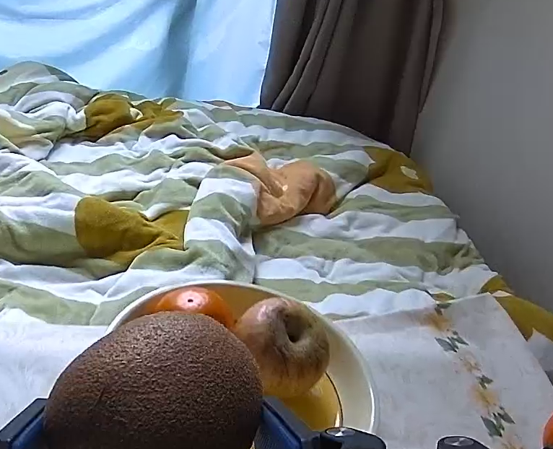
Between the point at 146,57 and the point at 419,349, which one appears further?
the point at 146,57

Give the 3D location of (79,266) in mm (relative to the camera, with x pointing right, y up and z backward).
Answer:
(-277, -57, -724)

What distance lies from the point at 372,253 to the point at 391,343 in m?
0.471

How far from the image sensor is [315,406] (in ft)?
1.232

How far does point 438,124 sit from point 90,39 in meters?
0.975

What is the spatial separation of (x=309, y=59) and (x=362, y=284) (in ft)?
2.611

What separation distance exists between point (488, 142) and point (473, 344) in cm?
84.5

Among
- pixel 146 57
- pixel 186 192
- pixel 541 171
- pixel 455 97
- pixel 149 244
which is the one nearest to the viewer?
pixel 149 244

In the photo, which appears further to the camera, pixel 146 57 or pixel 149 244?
pixel 146 57

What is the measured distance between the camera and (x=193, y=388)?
4.53 inches

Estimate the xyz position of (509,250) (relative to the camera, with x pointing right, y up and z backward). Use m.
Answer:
(0.531, -0.043, -1.139)

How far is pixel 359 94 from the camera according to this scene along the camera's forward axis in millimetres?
1528

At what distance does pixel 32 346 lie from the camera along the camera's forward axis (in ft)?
1.186

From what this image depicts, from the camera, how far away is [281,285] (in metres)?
0.806

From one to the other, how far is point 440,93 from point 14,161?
3.551 feet

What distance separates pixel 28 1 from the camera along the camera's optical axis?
4.174 feet

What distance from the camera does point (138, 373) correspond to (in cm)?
11.4

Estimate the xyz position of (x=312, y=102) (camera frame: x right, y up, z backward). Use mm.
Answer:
(110, 348, -1517)

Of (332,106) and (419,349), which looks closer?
(419,349)

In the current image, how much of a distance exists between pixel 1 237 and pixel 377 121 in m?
1.170

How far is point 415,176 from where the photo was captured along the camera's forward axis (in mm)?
1248

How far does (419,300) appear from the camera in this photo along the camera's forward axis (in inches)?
30.04

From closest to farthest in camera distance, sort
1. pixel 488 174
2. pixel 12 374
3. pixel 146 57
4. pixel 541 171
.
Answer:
1. pixel 12 374
2. pixel 541 171
3. pixel 488 174
4. pixel 146 57
